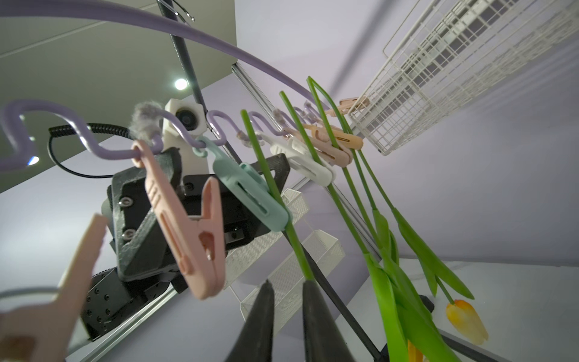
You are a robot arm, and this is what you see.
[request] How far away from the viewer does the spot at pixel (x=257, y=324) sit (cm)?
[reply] 6.8 centimeters.
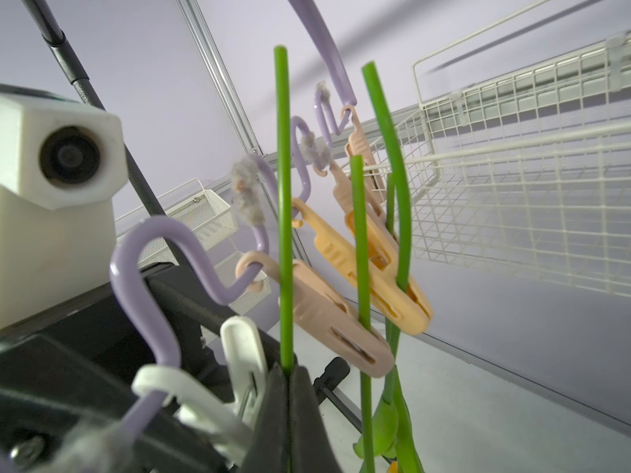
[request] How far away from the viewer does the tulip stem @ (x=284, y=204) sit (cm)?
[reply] 8.6 centimeters.
